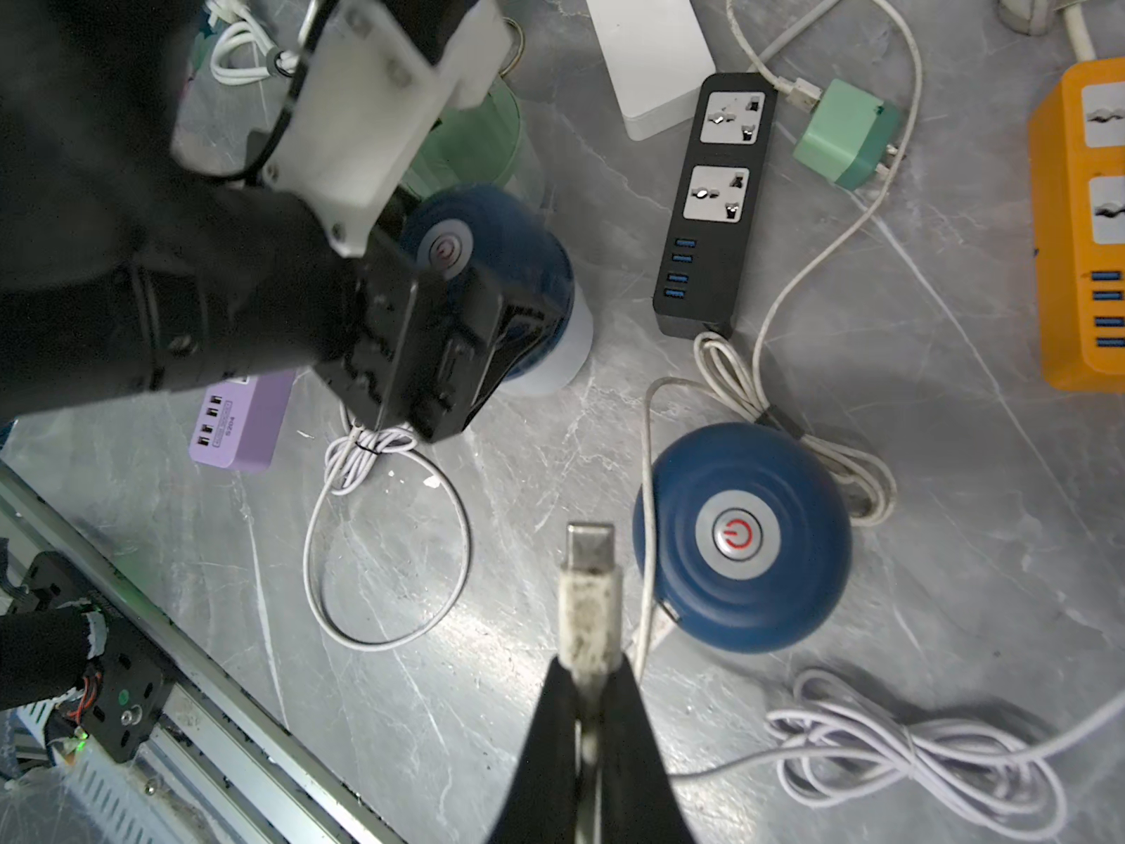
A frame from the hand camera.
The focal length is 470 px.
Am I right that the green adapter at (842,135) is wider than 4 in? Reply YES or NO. NO
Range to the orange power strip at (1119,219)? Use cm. 22.8 cm, roughly.
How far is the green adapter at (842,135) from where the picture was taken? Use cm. Estimated at 27.3 cm.
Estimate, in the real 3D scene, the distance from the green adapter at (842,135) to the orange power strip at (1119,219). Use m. 0.134 m
